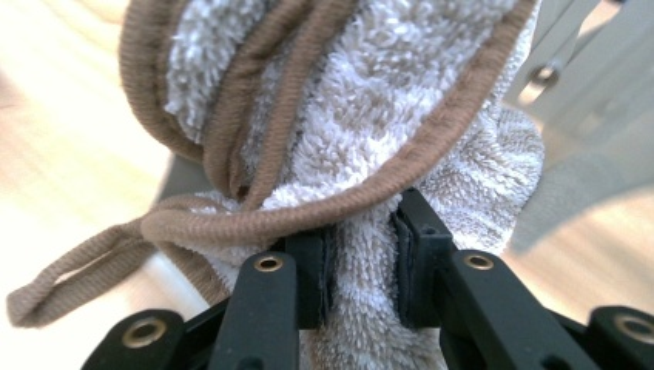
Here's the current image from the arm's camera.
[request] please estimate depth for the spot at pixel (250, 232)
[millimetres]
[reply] It's about 75 millimetres away.
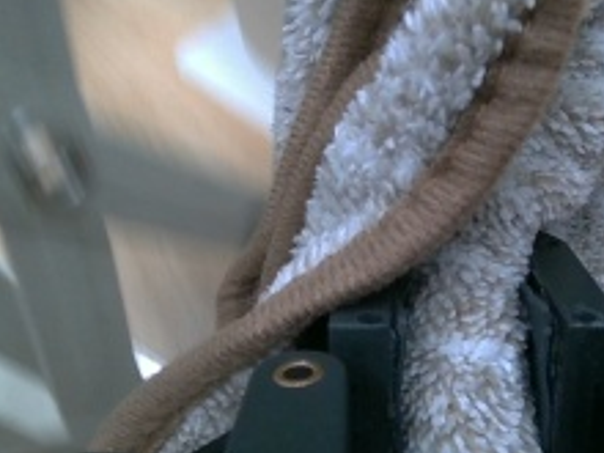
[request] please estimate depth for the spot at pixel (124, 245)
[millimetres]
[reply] It's about 193 millimetres away.
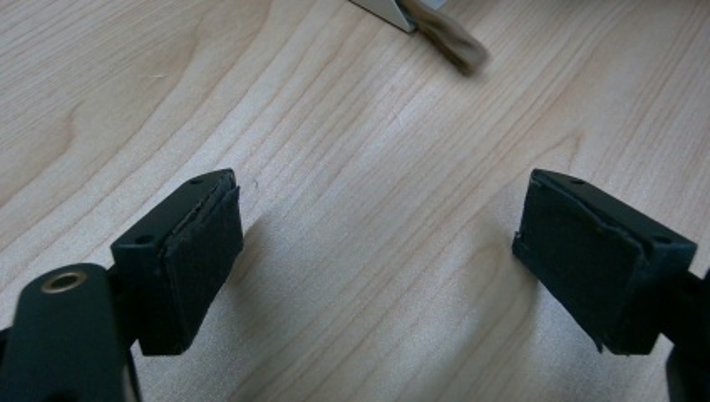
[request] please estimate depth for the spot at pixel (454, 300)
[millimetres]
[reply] It's about 96 millimetres away.
